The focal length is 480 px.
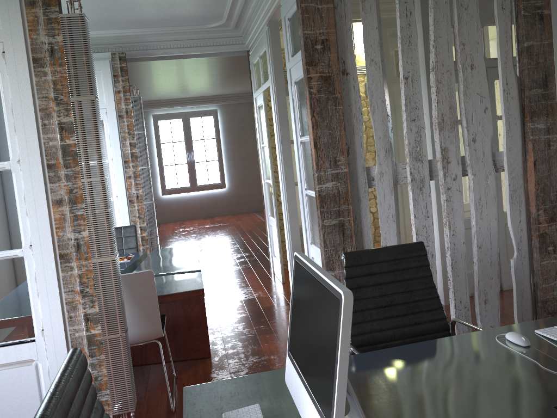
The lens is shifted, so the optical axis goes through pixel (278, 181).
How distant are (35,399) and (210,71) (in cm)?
674

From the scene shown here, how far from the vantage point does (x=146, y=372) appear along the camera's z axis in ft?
11.7

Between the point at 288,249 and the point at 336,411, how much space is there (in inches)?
151

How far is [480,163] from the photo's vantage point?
274 cm

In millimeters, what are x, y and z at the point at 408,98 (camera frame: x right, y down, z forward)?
(712, -455, 2634)

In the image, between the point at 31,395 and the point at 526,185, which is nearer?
the point at 31,395

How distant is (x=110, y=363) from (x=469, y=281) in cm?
330

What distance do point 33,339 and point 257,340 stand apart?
1.94 m

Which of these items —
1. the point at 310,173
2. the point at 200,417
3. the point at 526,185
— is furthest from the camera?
the point at 310,173

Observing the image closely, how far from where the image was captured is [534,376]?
5.06ft

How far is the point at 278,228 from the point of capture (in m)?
5.49

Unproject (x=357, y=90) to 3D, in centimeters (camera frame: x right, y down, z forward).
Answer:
(42, -49, 257)

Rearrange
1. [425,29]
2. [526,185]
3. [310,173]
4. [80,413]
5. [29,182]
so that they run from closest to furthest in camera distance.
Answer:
[80,413] < [29,182] < [526,185] < [310,173] < [425,29]

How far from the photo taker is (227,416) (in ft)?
4.85

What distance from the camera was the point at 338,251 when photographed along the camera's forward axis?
8.37 feet

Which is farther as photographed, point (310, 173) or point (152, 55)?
point (152, 55)

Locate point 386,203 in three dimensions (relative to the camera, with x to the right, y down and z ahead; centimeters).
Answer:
(59, 12, 264)

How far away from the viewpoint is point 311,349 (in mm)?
1265

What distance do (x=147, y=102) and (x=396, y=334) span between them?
10.4 m

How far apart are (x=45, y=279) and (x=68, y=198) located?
41 centimetres

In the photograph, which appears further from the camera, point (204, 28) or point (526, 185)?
point (204, 28)

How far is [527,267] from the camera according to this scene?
2.83 metres

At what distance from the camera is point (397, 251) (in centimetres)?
230
